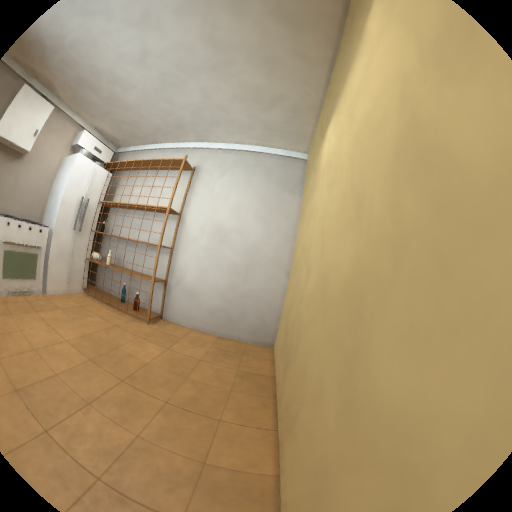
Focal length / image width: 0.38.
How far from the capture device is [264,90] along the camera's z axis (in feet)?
4.762

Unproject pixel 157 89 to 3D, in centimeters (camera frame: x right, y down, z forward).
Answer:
(-112.2, -189.7, 143.0)

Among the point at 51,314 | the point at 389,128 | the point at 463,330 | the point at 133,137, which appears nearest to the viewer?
the point at 463,330

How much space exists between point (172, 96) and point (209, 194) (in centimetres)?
143.2

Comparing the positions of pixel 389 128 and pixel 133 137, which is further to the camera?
pixel 133 137

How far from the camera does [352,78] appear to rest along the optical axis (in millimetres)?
608

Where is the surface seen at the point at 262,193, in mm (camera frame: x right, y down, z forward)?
(86, -828, 2486)

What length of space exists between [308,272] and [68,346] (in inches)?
79.70

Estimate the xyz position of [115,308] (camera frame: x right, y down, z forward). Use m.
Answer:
(-1.987, 0.742, 2.180)

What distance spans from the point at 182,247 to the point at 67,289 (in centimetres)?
199.4

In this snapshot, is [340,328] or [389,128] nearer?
[389,128]

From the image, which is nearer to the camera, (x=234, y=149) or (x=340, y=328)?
(x=340, y=328)

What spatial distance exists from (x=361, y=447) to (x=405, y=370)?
0.656 ft

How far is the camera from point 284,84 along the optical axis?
4.354ft

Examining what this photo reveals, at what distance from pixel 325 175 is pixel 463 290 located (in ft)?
3.956

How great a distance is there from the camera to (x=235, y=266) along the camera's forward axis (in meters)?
2.430

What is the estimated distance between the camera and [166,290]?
246.5cm

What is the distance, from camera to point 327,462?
27.7 cm

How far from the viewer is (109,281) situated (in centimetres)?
254.5

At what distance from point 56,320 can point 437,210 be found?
2.631 metres

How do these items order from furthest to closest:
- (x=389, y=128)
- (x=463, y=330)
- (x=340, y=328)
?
1. (x=340, y=328)
2. (x=389, y=128)
3. (x=463, y=330)

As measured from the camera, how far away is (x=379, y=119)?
415mm

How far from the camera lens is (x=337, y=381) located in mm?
451
